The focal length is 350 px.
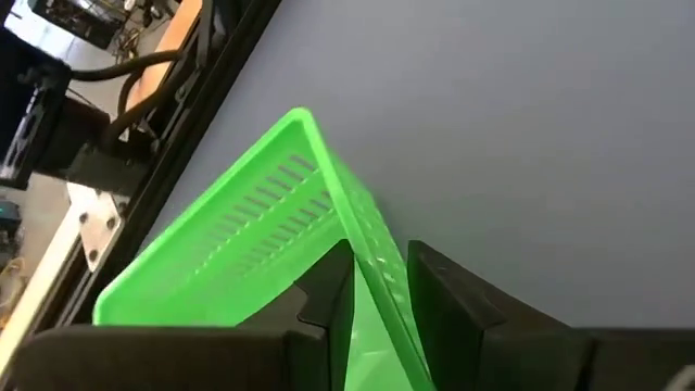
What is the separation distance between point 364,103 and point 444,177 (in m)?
0.066

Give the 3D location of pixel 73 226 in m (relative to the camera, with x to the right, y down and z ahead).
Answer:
(-0.293, 0.029, 0.368)

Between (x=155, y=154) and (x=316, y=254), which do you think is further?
(x=155, y=154)

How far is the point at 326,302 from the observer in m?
0.067

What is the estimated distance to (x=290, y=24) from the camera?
9.86 inches

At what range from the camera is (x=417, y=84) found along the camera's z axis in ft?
0.568

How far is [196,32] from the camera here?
0.267 meters

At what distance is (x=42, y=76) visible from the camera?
0.213 metres

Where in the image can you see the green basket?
(250, 227)

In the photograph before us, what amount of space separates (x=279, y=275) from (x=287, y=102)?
112 millimetres

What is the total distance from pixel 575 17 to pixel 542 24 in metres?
0.012

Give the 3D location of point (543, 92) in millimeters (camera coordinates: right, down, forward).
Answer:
(76, -42, 137)

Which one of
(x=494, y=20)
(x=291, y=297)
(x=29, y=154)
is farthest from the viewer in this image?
(x=29, y=154)

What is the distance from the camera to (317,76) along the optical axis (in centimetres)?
21.8

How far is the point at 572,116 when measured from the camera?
0.129m

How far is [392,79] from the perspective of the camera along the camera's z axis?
18.3cm

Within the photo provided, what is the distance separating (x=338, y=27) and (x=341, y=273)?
18.6 cm
